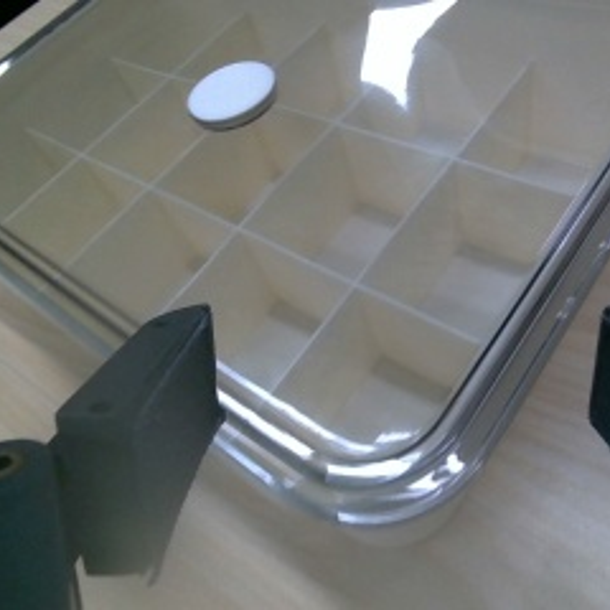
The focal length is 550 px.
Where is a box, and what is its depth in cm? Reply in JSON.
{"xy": [377, 331], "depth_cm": 19.6}
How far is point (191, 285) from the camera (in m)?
0.201
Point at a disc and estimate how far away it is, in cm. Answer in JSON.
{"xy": [230, 92], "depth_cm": 20.4}
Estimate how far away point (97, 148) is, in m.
0.271
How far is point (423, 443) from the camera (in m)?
0.116
